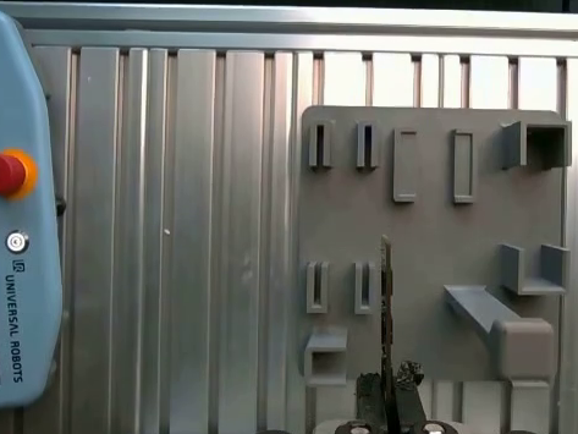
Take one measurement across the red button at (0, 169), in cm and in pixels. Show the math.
Physical size ≈ 2.8 cm
Opposite edges: (0, 154), (0, 194)
Size in the image = 194 - 154 = 40 px
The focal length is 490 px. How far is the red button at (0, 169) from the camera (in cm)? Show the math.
Distance from the camera = focal length * physical size / size in the image = 490 * 2.8 / 40 = 34.3 cm
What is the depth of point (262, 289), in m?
0.389
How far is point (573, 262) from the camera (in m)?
0.389
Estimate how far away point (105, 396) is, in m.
0.389
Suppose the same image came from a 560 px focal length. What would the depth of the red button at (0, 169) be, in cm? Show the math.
Distance from the camera = focal length * physical size / size in the image = 560 * 2.8 / 40 = 39.2 cm
